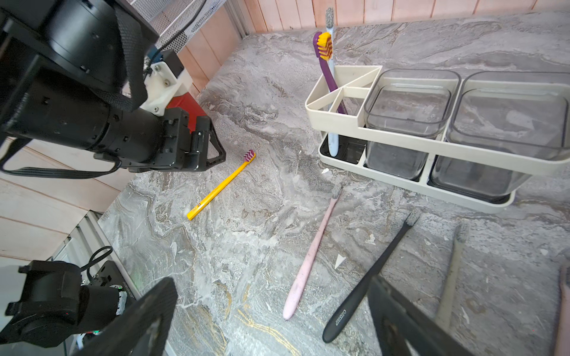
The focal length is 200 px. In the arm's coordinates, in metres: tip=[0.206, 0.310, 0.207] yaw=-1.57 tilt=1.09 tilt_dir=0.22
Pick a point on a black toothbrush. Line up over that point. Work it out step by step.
Black toothbrush: pixel (341, 316)
Going straight down, the gripper lands at: (335, 307)
Gap right in the image ≈ 0.006 m
Gap up in the image ≈ -0.010 m
Image right, in the arm's axes = (cos(yaw), sin(yaw)) = (cos(-1.57), sin(-1.57)) = (0.001, -1.000)
Image up, in the arm's axes = (-sin(yaw), cos(yaw)) = (1.000, 0.001)
Move = gap right × image right + gap up × image up = 0.006 × (0.001, -1.000) + (-0.010) × (1.000, 0.001) = (-0.010, -0.006) m
Goal = tip + move = (0.206, 0.310) + (-0.010, -0.006) = (0.196, 0.304) m
Distance to move = √((-0.010)² + (-0.006)²) = 0.012 m
Already lined up (within 0.02 m)? 0.012 < 0.02, so yes
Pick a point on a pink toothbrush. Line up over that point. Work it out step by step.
Pink toothbrush: pixel (297, 287)
Going straight down, the gripper lands at: (335, 307)
Gap right in the image ≈ -0.045 m
Gap up in the image ≈ 0.021 m
Image right, in the arm's axes = (cos(yaw), sin(yaw)) = (cos(-1.57), sin(-1.57)) = (0.001, -1.000)
Image up, in the arm's axes = (-sin(yaw), cos(yaw)) = (1.000, 0.001)
Move = gap right × image right + gap up × image up = -0.045 × (0.001, -1.000) + 0.021 × (1.000, 0.001) = (0.021, 0.045) m
Goal = tip + move = (0.206, 0.310) + (0.021, 0.045) = (0.227, 0.355) m
Distance to move = √(0.021² + 0.045²) = 0.050 m
Already lined up (within 0.02 m)? 0.050 ≥ 0.02, so no
